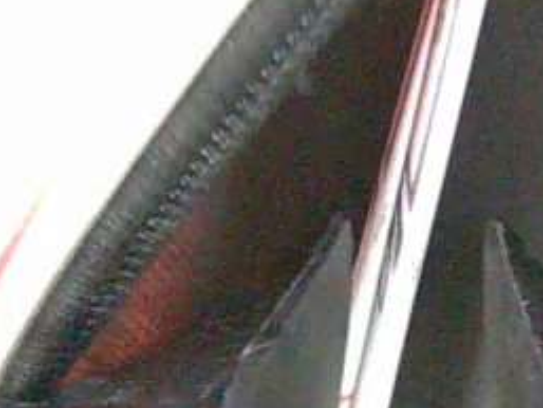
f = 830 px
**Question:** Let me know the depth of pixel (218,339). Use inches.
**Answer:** 3.8

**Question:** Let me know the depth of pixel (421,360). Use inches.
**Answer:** 7.4

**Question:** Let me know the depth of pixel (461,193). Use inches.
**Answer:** 6.7

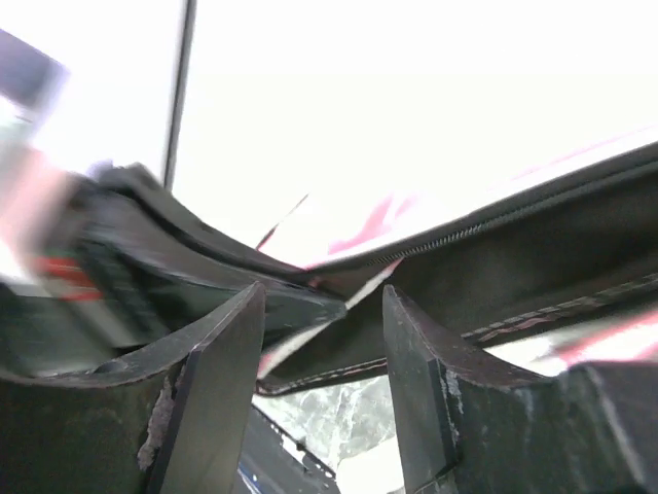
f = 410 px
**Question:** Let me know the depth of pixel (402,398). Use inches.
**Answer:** 4.1

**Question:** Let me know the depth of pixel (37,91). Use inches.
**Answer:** 4.9

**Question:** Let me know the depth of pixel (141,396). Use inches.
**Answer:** 2.3

